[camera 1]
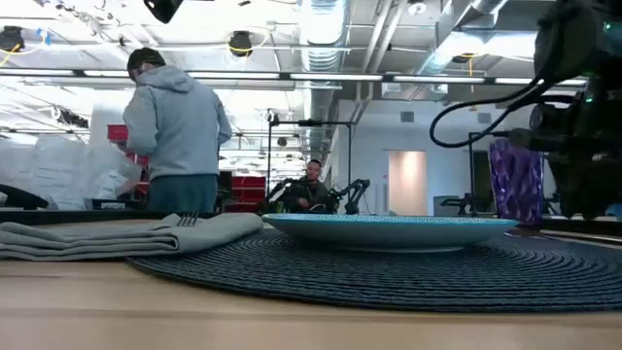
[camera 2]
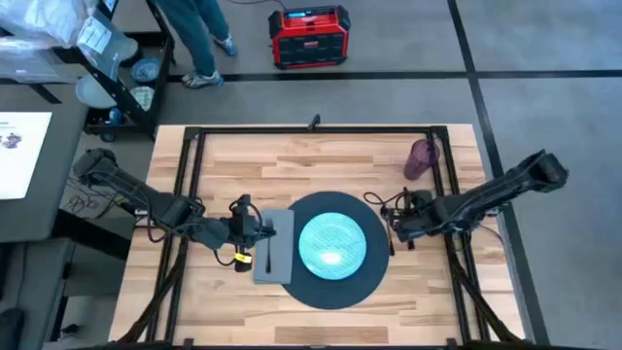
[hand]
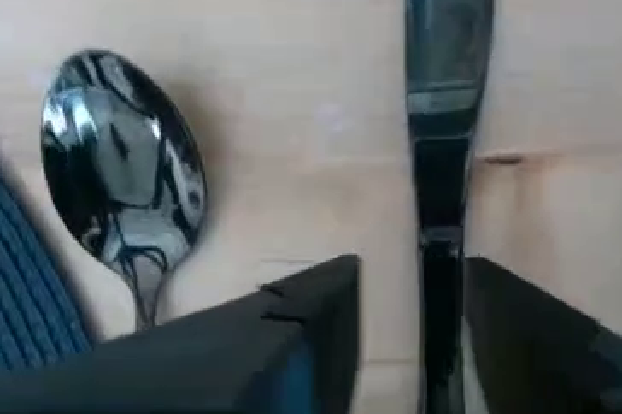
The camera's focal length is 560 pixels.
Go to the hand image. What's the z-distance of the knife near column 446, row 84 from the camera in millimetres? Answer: 122 millimeters
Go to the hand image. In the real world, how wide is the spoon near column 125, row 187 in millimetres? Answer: 50 millimeters
